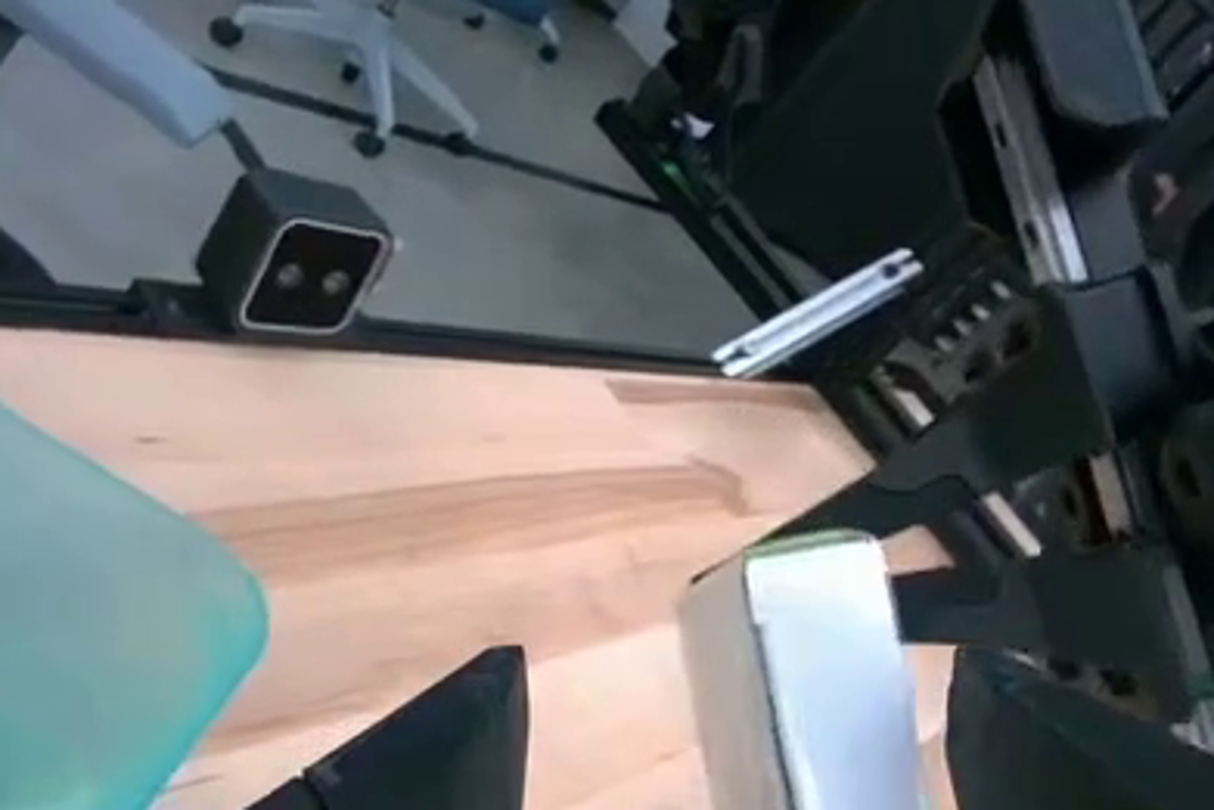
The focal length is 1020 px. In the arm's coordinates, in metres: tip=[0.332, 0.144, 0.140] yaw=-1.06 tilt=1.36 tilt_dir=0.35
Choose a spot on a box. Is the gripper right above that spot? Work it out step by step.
Box: pixel (839, 799)
Going straight down, the gripper lands at: (761, 695)
Offset right in the image ≈ 0.015 m
Offset up in the image ≈ -0.005 m
Image right, in the arm's axes = (cos(yaw), sin(yaw)) = (cos(-1.06), sin(-1.06)) = (0.489, -0.872)
Image up, in the arm's axes = (-sin(yaw), cos(yaw)) = (0.872, 0.489)
Move = offset right × image right + offset up × image up = 0.015 × (0.489, -0.872) + (-0.005) × (0.872, 0.489) = (0.003, -0.016) m
Target = tip + move = (0.332, 0.144) + (0.003, -0.016) = (0.335, 0.128) m
Length of the move = √(0.003² + (-0.016)²) = 0.016 m
Lined up (within 0.02 m)? 0.016 < 0.02, so yes
